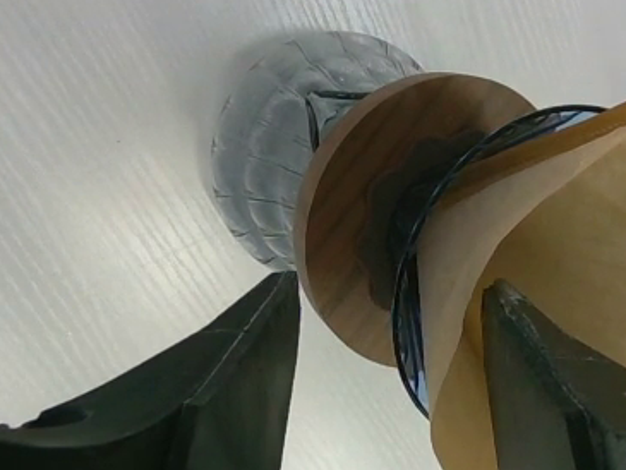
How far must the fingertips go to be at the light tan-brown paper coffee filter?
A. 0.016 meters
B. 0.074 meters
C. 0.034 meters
B. 0.074 meters
